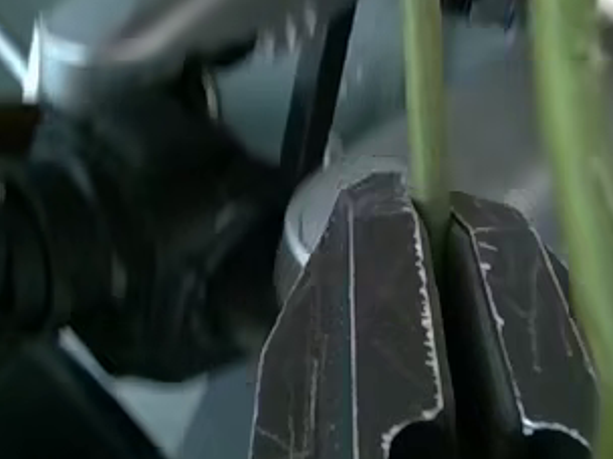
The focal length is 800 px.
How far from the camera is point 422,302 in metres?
0.066

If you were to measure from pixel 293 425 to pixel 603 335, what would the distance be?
24 mm

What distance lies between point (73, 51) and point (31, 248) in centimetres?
15.5

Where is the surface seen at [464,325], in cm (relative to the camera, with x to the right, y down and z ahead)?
(1.4, 0.8, 6.8)

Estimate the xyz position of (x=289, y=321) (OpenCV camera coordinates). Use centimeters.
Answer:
(-0.1, 0.8, 7.0)

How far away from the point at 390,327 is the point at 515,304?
0.011 m

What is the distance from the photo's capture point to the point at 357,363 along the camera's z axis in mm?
62

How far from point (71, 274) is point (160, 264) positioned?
3.8 centimetres

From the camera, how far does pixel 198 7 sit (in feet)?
1.528

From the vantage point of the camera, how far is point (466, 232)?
74mm

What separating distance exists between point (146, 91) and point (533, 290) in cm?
40.4

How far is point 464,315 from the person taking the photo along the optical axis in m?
0.069

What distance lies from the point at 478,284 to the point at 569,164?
14 mm

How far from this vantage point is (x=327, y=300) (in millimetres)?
68

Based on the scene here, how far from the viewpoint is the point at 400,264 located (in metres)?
0.070

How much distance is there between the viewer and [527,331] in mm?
63

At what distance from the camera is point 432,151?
0.082 meters

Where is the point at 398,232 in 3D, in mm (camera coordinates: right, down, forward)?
(9, 0, 73)
